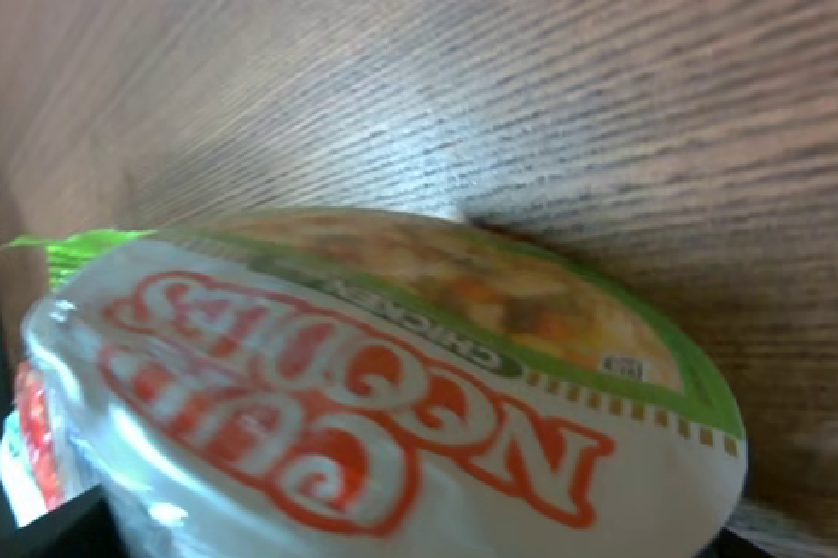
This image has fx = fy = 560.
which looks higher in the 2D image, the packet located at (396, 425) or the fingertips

the packet located at (396, 425)

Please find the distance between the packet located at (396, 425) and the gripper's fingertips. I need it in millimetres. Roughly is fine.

32 mm

